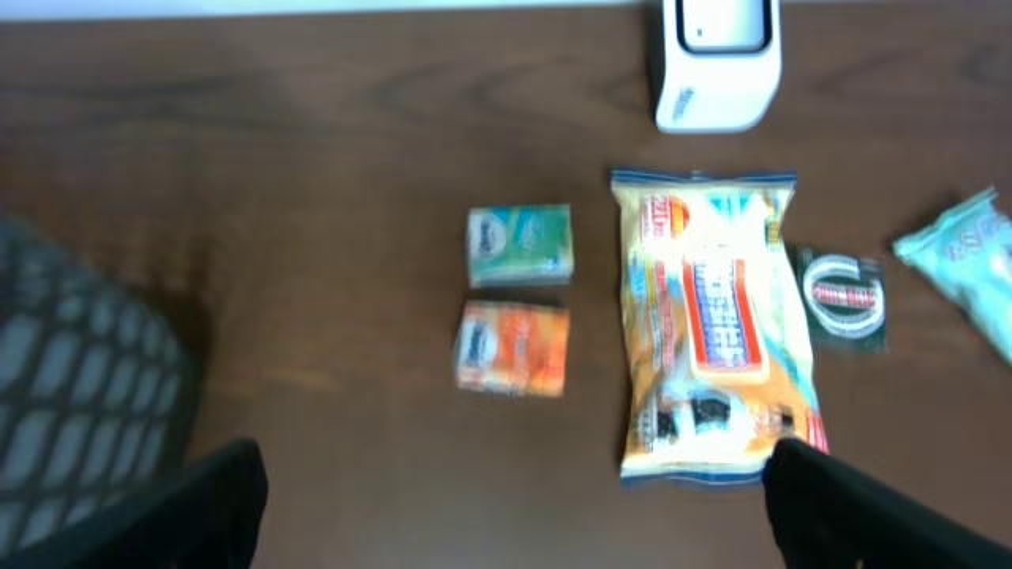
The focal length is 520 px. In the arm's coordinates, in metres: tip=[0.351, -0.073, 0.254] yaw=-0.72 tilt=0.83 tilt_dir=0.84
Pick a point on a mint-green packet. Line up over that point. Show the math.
Mint-green packet: at (517, 236)
Spot straight below the gripper: (499, 479)
Gap right in the picture ≈ 0.009 m
Gap up in the picture ≈ 0.161 m
Picture right, in the arm's axes = (cos(yaw), sin(yaw)) = (cos(-0.72), sin(-0.72)) = (0.752, -0.659)
Picture up, in the arm's axes = (-sin(yaw), cos(yaw)) = (0.659, 0.752)
Move = gap right * picture right + gap up * picture up = 0.009 * (0.752, -0.659) + 0.161 * (0.659, 0.752) = (0.113, 0.115) m
Goal = tip + move = (0.351, -0.073) + (0.113, 0.115) = (0.464, 0.042) m
Length of the move = sqrt(0.113^2 + 0.115^2) = 0.161 m
Lined up already (within 0.02 m)? 0.161 >= 0.02, so no
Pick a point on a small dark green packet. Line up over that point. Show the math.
Small dark green packet: at (838, 277)
Spot straight below the gripper: (499, 479)
Gap right in the picture ≈ 0.236 m
Gap up in the picture ≈ 0.135 m
Picture right, in the arm's axes = (cos(yaw), sin(yaw)) = (cos(-0.72), sin(-0.72)) = (0.752, -0.659)
Picture up, in the arm's axes = (-sin(yaw), cos(yaw)) = (0.659, 0.752)
Move = gap right * picture right + gap up * picture up = 0.236 * (0.752, -0.659) + 0.135 * (0.659, 0.752) = (0.266, -0.054) m
Goal = tip + move = (0.351, -0.073) + (0.266, -0.054) = (0.617, -0.127) m
Length of the move = sqrt(0.266^2 + (-0.054)^2) = 0.271 m
Lined up already (within 0.02 m)? 0.271 >= 0.02, so no
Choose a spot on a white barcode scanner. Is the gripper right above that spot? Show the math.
White barcode scanner: at (715, 65)
Spot straight below the gripper: (499, 479)
Gap right in the picture ≈ 0.152 m
Gap up in the picture ≈ 0.285 m
Picture right, in the arm's axes = (cos(yaw), sin(yaw)) = (cos(-0.72), sin(-0.72)) = (0.752, -0.659)
Picture up, in the arm's axes = (-sin(yaw), cos(yaw)) = (0.659, 0.752)
Move = gap right * picture right + gap up * picture up = 0.152 * (0.752, -0.659) + 0.285 * (0.659, 0.752) = (0.302, 0.114) m
Goal = tip + move = (0.351, -0.073) + (0.302, 0.114) = (0.653, 0.041) m
Length of the move = sqrt(0.302^2 + 0.114^2) = 0.323 m
Lined up (within 0.02 m)? 0.323 >= 0.02, so no
